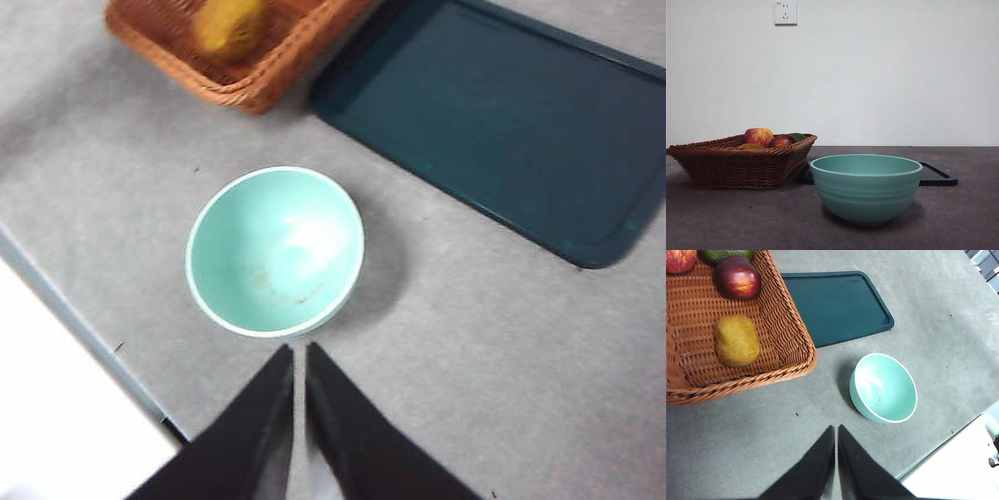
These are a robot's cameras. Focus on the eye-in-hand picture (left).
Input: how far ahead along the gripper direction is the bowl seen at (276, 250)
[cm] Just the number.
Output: 26.7
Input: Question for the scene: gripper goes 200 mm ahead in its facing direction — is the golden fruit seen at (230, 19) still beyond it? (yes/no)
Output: Yes.
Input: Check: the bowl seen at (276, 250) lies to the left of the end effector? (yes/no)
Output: Yes.
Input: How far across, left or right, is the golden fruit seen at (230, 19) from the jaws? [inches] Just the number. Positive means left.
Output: 2.2
